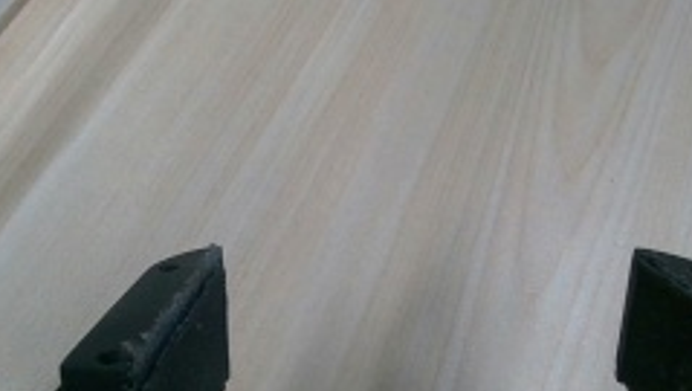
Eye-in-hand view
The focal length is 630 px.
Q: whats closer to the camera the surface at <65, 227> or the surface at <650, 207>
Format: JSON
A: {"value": "surface at <65, 227>"}
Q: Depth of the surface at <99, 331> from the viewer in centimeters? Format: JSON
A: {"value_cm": 7.4}
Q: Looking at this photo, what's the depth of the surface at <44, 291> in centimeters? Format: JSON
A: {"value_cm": 14.1}
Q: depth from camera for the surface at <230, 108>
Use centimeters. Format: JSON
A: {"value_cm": 17.0}
